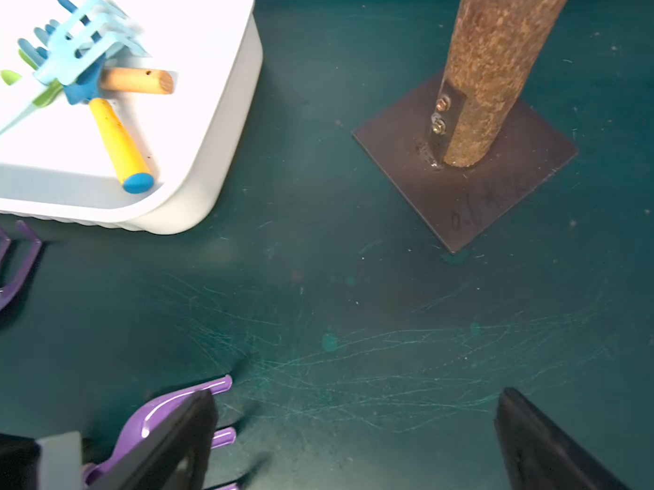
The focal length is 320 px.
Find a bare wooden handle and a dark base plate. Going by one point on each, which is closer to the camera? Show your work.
Bare wooden handle: at (138, 80), depth ≈ 33.8 cm
Dark base plate: at (460, 197), depth ≈ 27.7 cm
Comparison: 27.7 < 33.8
Closer: dark base plate
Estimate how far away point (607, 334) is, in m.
0.230
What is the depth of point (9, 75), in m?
0.361
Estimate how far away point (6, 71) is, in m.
0.362
